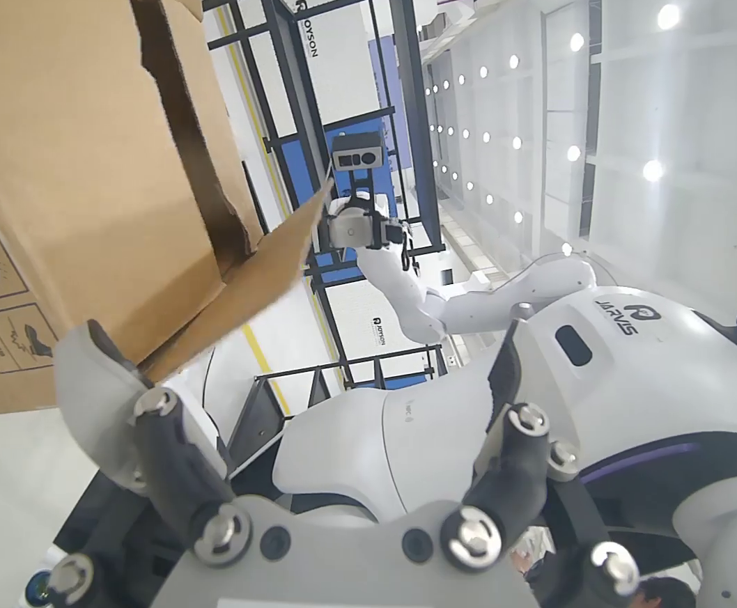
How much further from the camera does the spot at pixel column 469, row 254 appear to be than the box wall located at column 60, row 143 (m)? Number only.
5.80
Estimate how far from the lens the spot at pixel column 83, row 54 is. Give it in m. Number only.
0.16
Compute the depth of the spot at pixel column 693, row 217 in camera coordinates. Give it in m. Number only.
3.62
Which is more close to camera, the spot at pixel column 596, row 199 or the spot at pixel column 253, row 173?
spot at pixel column 253, row 173
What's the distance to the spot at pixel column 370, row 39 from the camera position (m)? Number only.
2.56
